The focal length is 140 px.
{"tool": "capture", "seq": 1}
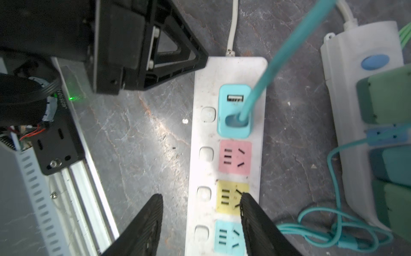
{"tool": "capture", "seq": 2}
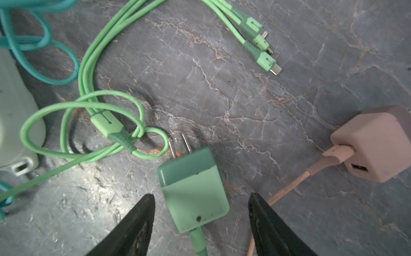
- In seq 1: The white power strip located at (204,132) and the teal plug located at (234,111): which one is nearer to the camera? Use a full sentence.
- Depth-wise, of the white power strip located at (204,132) and the teal plug located at (234,111), the nearer is the teal plug.
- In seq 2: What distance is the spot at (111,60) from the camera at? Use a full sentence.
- From the lens, the spot at (111,60) is about 5.0 inches away.
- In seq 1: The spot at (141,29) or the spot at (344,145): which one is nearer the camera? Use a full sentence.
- Checking the spot at (141,29) against the spot at (344,145), the one with less depth is the spot at (141,29).
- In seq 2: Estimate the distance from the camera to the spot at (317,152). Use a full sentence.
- Relative to the camera, the spot at (317,152) sits at a depth of 5.1 inches.
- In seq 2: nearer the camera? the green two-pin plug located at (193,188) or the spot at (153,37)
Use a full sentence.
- Comparing the green two-pin plug located at (193,188) with the spot at (153,37), the nearer to the camera is the green two-pin plug located at (193,188).
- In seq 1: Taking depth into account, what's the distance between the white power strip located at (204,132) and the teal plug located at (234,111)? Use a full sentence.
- The estimated distance from the teal plug located at (234,111) to the white power strip located at (204,132) is 2.2 inches.
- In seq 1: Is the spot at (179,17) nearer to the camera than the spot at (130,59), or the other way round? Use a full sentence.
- Of the spot at (130,59) and the spot at (179,17), the shallower in depth is the spot at (130,59).
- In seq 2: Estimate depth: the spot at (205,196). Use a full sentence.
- The depth of the spot at (205,196) is 3.9 inches.
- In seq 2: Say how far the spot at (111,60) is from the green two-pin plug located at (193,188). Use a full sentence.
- Taking depth into account, the spot at (111,60) and the green two-pin plug located at (193,188) are 4.8 inches apart.
